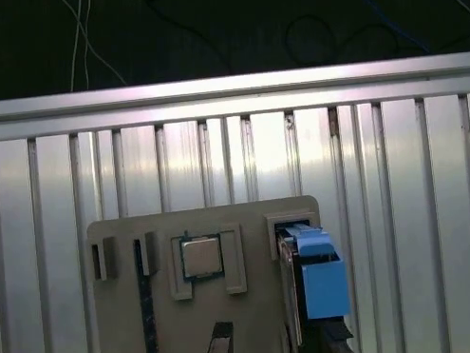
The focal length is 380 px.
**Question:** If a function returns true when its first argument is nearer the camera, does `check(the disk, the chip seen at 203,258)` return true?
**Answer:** Yes

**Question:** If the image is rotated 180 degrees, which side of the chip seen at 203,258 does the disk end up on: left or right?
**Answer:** Left

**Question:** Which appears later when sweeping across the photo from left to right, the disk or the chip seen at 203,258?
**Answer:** The disk

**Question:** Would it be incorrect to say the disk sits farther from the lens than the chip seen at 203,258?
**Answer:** Yes

